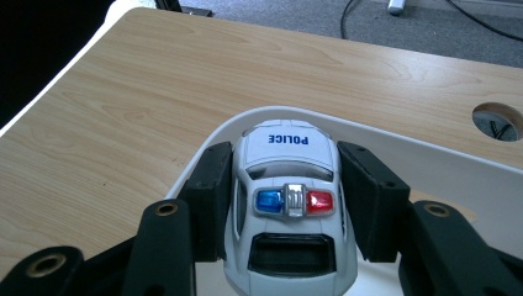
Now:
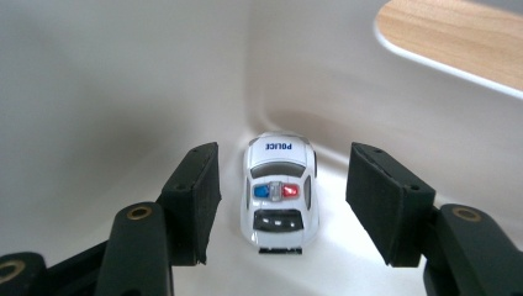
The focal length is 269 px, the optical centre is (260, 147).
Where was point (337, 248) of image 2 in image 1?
out of view
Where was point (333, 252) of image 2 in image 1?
out of view
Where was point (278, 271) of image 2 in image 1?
out of view
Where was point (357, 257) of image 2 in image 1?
out of view
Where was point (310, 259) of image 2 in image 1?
out of view
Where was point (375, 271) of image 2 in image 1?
out of view
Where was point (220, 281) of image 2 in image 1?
out of view
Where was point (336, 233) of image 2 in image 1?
out of view
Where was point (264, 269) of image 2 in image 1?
out of view
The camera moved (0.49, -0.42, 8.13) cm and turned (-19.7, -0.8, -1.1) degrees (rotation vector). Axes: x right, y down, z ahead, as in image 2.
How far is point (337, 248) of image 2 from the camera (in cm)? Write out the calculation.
Match in image 1: out of view, so can't triangulate
Depth by eye ≈ 15.3 cm
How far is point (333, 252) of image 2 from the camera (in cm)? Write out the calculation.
Match in image 1: out of view, so can't triangulate
Depth by eye ≈ 15.3 cm
